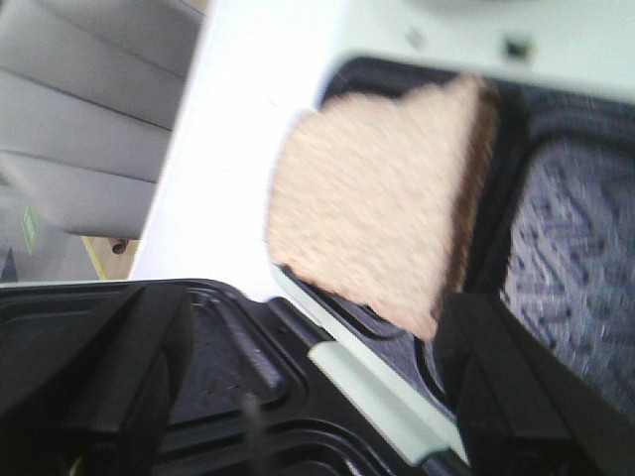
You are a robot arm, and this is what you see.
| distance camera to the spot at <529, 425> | 7.1 centimetres |
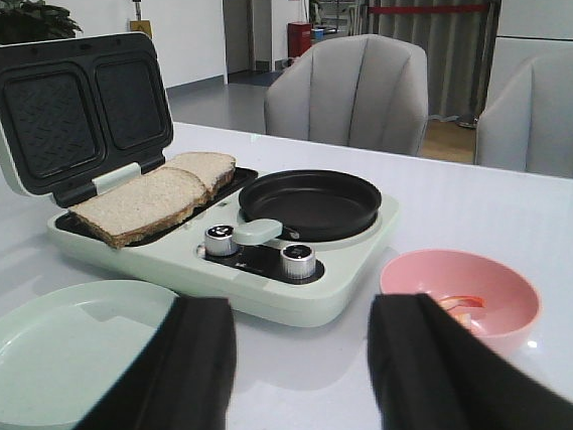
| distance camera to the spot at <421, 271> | 48.3 centimetres |
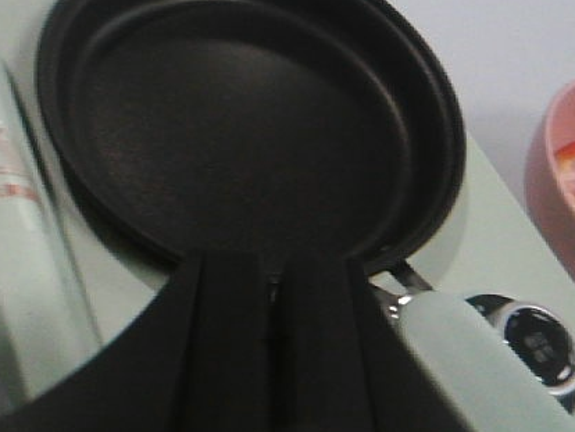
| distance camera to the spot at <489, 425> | 18.9 centimetres |
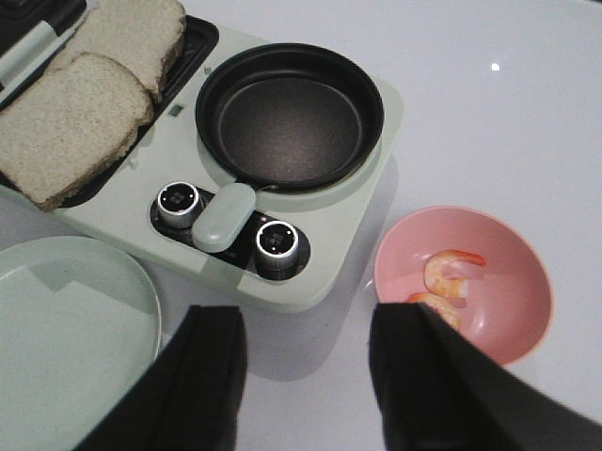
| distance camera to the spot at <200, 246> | 31.2 centimetres |
